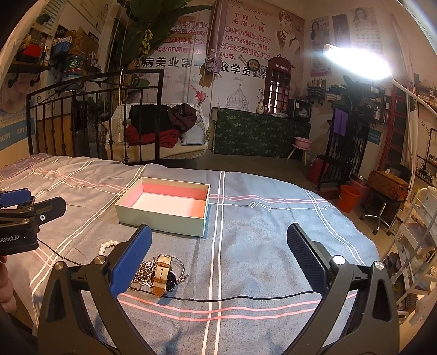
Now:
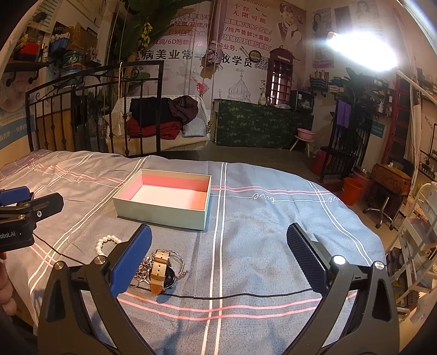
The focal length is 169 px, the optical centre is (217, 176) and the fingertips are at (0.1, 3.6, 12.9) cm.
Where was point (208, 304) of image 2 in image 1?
[208, 306]
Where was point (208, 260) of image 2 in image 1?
[207, 265]
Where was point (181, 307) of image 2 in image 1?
[182, 309]
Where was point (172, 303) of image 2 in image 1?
[173, 305]
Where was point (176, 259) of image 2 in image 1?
[176, 264]
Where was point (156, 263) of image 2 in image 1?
[159, 267]
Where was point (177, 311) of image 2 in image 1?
[179, 313]
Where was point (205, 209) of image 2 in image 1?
[204, 217]
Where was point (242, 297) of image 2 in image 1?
[240, 299]
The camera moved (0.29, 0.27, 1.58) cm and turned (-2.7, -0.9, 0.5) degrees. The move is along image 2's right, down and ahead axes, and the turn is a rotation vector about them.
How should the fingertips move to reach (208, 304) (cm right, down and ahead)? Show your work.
Match in image 1: (208, 306)
Lens distortion: too large to triangulate
Estimated depth ≈ 17.4 cm
Right of the camera ≈ -1.2 cm
Down from the camera ≈ 16.8 cm
From the fingertips = (right, down, depth) - fingertips = (-1.2, 16.8, 17.4) - (0.1, 3.6, 12.9) = (-1.3, 13.2, 4.5) cm
If I closed now, would that point be between the fingertips? no
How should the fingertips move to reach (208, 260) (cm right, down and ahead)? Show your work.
Match in image 1: (207, 265)
Lens distortion: too large to triangulate
Estimated depth ≈ 25.2 cm
Right of the camera ≈ -1.6 cm
Down from the camera ≈ 13.8 cm
From the fingertips = (right, down, depth) - fingertips = (-1.6, 13.8, 25.2) - (0.1, 3.6, 12.9) = (-1.7, 10.2, 12.3) cm
If I closed now, would that point be between the fingertips? no
